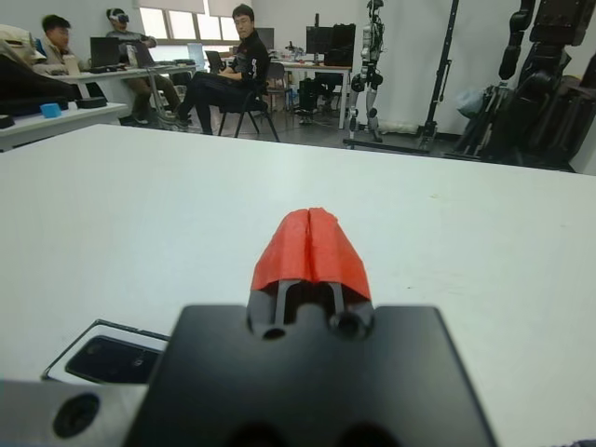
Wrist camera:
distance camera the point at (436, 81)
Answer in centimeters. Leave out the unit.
275.9
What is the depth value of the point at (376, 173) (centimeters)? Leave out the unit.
50.8
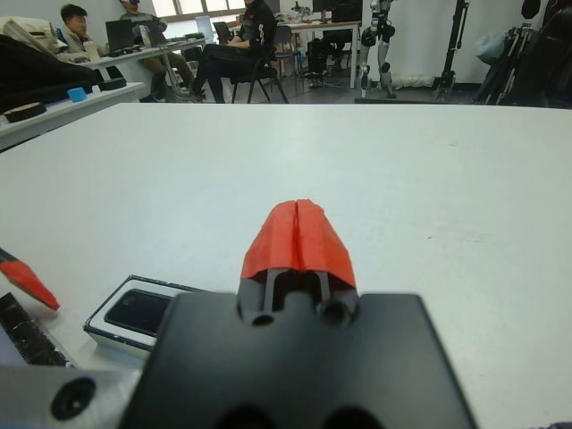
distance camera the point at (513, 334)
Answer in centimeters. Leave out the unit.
16.8
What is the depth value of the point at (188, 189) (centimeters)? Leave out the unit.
36.0
